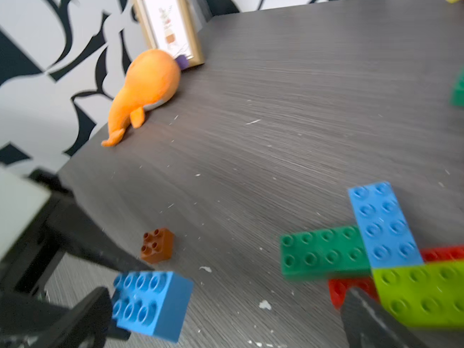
<question>After mirroring the image horizontally, which of the two has the smaller x coordinate, the lime brick at column 453, row 293 or the orange square brick at column 156, row 249?</question>
<answer>the lime brick</answer>
<question>If the orange square brick at column 156, row 249 and the dark green brick at column 322, row 253 swapped places, would the orange square brick at column 156, row 249 look smaller to the camera afterward?</question>
<answer>no</answer>
<question>If the lime brick at column 453, row 293 were pushed sideways toward the image's nearest edge, would it go left or right?</question>
<answer>right</answer>
<question>If I exchange the positions of the dark green brick at column 322, row 253 and the orange square brick at column 156, row 249, which way does the orange square brick at column 156, row 249 travel in this photo, right or left?</question>
<answer>right</answer>
